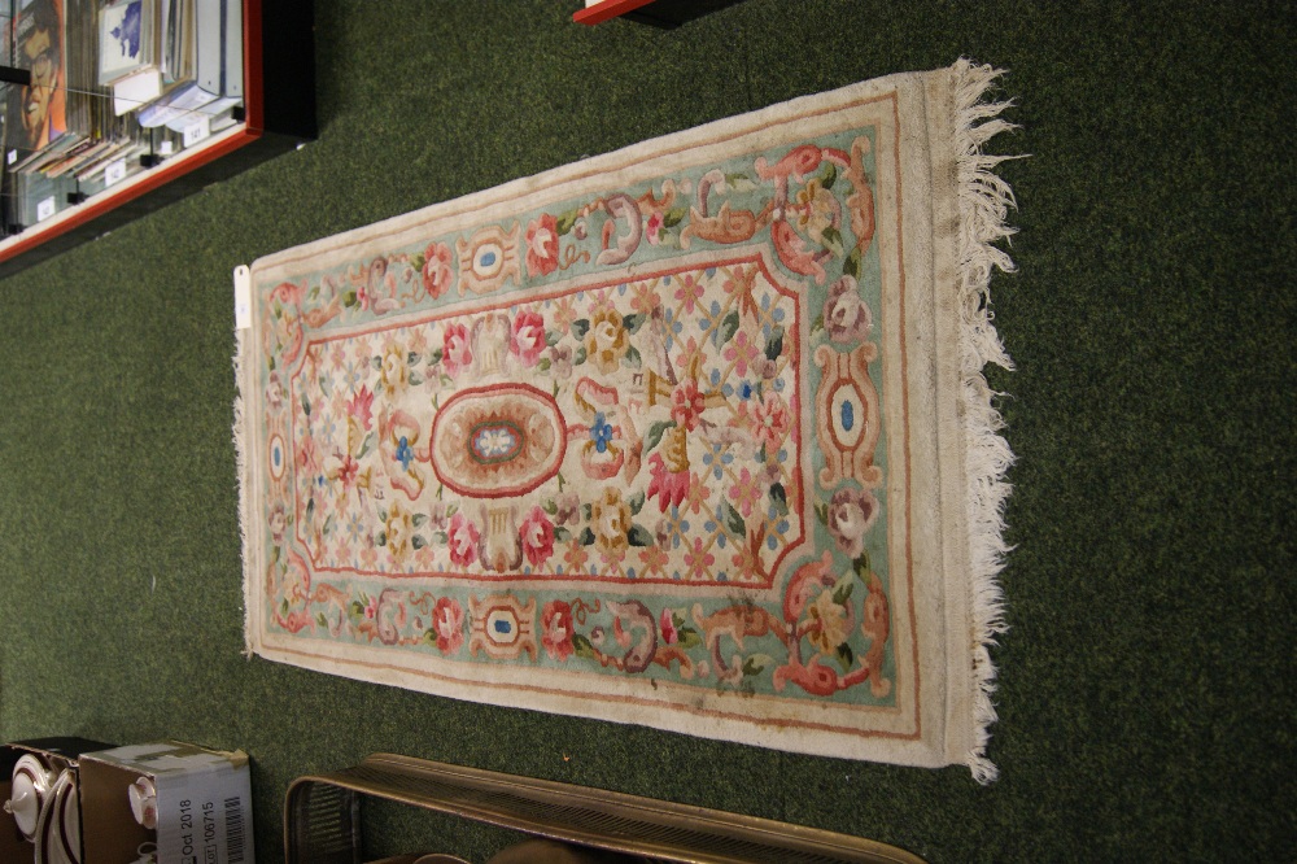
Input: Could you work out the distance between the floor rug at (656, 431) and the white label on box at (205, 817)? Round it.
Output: It's about 4 ft.
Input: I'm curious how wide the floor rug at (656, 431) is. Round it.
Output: Probably around 3 ft.
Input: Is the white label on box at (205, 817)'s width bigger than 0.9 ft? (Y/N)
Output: N
